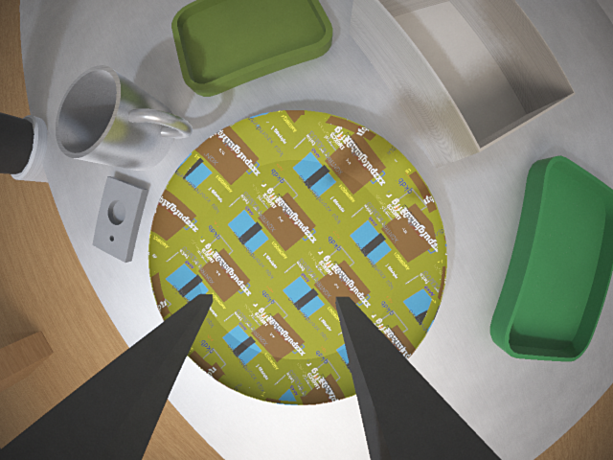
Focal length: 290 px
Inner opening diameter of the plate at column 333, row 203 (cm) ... 25.0 cm
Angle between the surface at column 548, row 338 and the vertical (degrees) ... 90°
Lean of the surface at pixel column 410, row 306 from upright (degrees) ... 58°
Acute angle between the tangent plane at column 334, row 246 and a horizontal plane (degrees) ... 0°
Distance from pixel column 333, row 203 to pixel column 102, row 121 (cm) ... 23.6 cm
